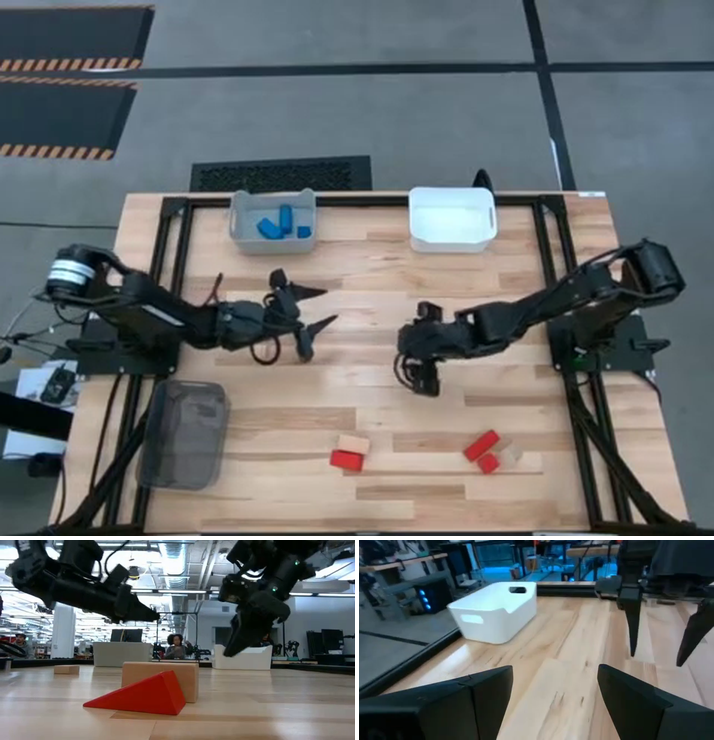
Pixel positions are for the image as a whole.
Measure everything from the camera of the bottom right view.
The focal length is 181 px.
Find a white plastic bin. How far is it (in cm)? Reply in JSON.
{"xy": [495, 610], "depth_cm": 33.8}
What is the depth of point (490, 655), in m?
0.352
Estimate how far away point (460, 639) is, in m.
0.423
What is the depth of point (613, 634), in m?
0.369
